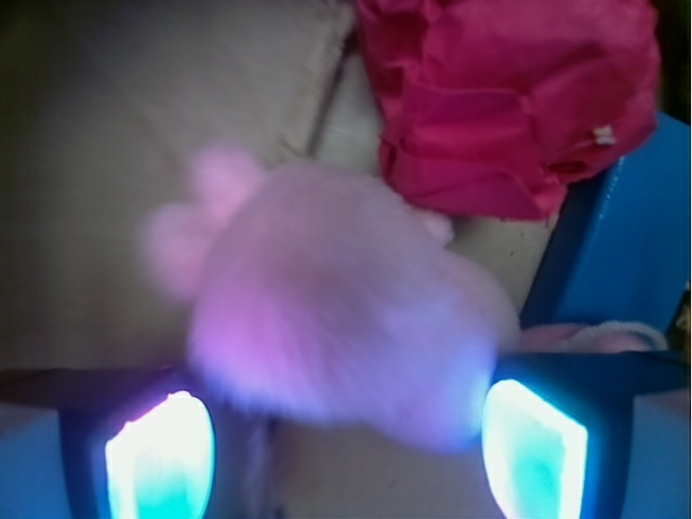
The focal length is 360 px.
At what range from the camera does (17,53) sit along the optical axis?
88 mm

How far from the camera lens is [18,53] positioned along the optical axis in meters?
0.088
